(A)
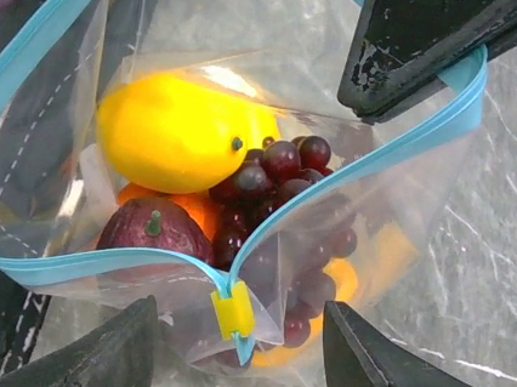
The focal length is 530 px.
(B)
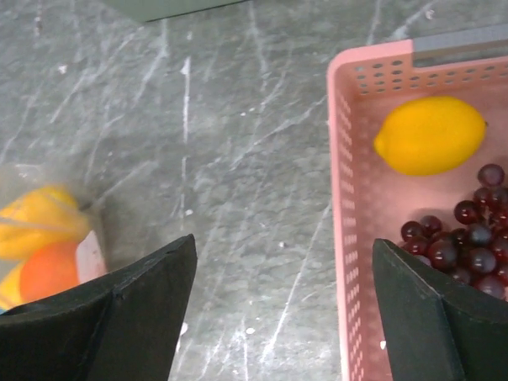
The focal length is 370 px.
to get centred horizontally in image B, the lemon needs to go left.
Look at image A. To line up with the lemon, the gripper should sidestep left.
